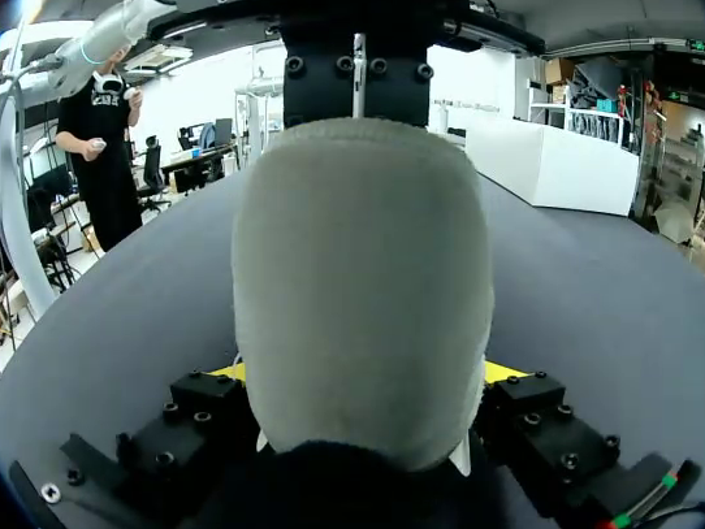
(1) Report the depth value at the point at (562, 115). No need to be exact.
Solution: ~2.96m
(2) I'd like the distance from the camera to the point at (260, 368). No need to be exact.
Solution: ~0.06m
(3) How far does the camera sit from the point at (583, 170)? No need to be exact.
Solution: ~0.33m
(4) How far back from the lens is the point at (345, 46)? No need to be exact.
Solution: ~0.06m
